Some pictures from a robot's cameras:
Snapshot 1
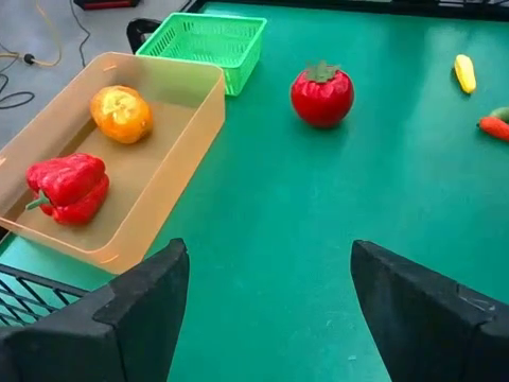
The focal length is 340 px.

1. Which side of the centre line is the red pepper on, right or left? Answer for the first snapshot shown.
left
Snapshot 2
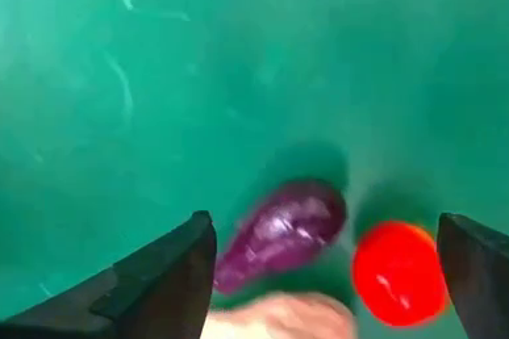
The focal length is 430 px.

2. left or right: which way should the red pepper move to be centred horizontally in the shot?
left
